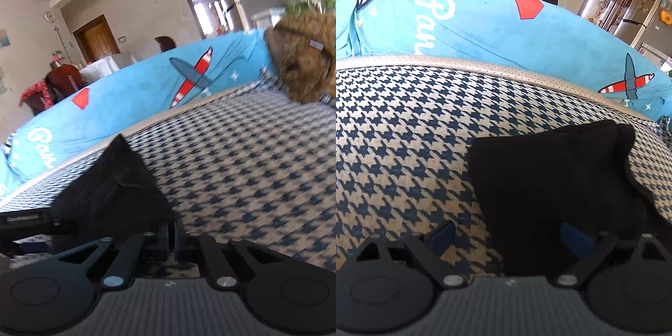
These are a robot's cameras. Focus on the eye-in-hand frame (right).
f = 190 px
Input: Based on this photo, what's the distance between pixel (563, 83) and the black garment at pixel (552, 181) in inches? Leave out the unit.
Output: 11.1
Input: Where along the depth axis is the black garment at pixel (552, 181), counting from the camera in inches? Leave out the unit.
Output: 6.5
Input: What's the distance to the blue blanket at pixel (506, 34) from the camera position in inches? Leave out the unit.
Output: 11.8
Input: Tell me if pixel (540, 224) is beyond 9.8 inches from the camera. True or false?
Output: False
